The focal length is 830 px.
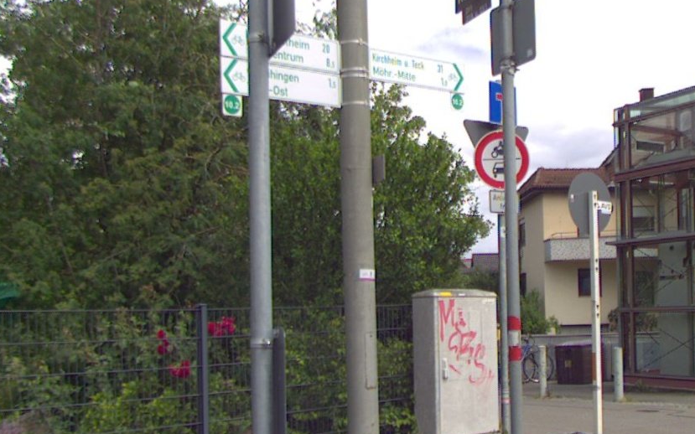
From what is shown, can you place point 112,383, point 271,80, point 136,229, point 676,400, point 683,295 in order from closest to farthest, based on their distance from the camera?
point 271,80 → point 112,383 → point 136,229 → point 676,400 → point 683,295

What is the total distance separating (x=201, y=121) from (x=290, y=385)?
3133mm

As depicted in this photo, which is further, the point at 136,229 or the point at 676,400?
the point at 676,400

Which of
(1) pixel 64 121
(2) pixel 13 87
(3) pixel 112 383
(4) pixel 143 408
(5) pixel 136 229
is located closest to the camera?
(4) pixel 143 408

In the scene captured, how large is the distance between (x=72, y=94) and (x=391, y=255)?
4276mm

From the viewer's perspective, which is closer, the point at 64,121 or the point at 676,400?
the point at 64,121

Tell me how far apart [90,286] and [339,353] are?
3038 mm

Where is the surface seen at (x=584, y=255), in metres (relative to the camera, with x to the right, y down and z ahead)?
(10.25, 1.63, 35.63)

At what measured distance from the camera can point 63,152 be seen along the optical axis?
1137cm

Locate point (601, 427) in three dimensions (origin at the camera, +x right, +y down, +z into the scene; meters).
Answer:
(3.02, 2.40, 9.60)

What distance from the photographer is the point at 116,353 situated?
6.81 m

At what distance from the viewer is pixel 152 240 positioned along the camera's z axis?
891cm

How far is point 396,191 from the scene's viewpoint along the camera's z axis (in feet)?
26.7

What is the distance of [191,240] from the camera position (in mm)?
8777

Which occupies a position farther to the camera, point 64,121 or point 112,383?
point 64,121

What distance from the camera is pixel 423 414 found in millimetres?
7137

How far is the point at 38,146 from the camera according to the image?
8608mm

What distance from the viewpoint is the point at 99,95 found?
9517 mm

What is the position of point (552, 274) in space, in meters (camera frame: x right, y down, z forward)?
(9.14, 2.48, 36.75)

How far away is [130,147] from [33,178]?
2.10 m

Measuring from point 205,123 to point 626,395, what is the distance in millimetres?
7998

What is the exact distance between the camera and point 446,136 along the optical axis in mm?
8536

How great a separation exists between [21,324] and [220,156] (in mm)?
2977
